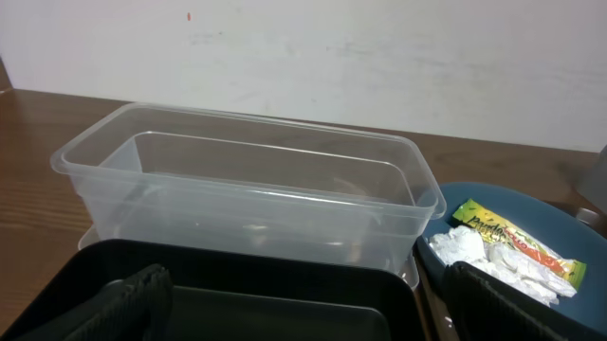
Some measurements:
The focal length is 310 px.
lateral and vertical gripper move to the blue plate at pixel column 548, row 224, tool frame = right 278 mm, then down 136 mm
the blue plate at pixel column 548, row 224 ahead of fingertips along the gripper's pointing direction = 217 mm
